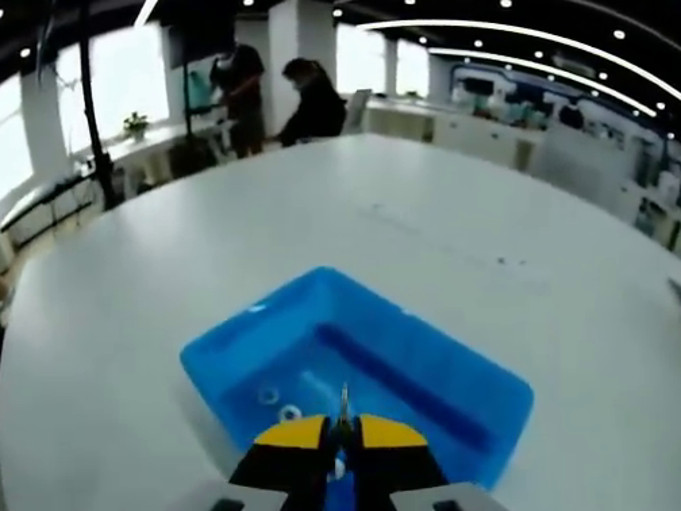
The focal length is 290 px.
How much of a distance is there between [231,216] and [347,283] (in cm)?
28.9

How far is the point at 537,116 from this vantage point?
3628 millimetres

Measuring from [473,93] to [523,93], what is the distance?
0.956 meters

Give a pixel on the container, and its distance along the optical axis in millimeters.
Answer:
(443,390), 162 millimeters

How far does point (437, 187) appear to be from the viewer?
0.528 metres

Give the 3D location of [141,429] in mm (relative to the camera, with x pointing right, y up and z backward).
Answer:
(-144, -122, -140)

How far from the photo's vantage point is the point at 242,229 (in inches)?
15.05

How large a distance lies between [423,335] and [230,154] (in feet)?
8.011

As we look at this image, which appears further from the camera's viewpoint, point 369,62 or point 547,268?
point 369,62

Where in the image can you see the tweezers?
[343,403]

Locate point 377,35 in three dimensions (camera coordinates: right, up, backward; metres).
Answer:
(0.692, 4.147, -4.189)

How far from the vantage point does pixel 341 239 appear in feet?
1.158

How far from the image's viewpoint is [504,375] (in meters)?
0.129

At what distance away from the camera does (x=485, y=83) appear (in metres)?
3.716

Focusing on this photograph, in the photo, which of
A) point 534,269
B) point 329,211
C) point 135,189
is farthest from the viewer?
point 135,189

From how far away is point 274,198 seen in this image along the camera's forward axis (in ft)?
1.552

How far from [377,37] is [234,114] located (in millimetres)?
3995

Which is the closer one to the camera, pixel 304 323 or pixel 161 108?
pixel 304 323

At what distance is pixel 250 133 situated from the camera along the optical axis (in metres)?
2.226
